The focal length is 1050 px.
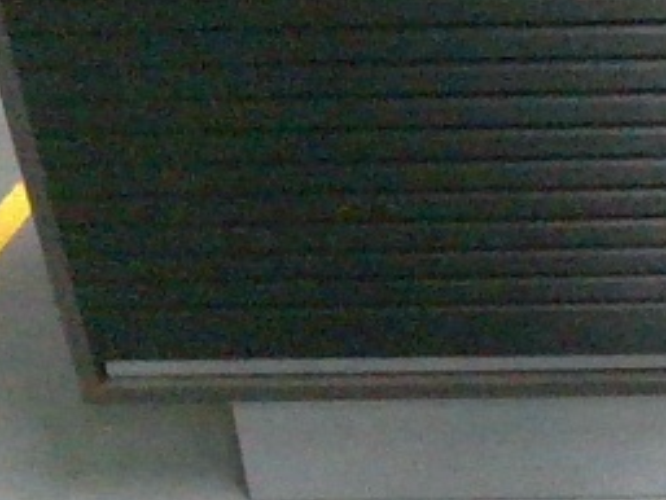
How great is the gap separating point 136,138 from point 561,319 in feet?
1.043

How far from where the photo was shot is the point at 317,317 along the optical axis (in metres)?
0.768

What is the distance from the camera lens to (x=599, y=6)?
2.085ft

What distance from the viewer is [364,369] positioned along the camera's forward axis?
0.785 meters

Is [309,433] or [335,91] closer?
[335,91]

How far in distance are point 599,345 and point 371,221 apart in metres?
0.190

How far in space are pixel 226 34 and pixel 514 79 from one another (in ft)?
0.602

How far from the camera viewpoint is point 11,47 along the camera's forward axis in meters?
0.714

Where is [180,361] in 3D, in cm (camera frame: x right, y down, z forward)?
(-11.2, 8.4, 80.6)

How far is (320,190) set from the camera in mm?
721

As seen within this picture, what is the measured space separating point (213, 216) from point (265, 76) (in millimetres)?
110

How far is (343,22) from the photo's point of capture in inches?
26.19

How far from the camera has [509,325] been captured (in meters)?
0.746

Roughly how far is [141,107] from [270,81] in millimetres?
89

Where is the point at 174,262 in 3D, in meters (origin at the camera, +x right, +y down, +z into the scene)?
(-0.109, 0.010, 0.765)

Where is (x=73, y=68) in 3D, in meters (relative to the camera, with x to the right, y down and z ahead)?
(-0.163, -0.116, 0.709)

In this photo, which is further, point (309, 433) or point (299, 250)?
point (309, 433)

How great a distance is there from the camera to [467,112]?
67.9cm

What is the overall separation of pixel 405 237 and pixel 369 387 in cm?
12.5

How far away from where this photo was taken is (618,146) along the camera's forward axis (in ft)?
2.210
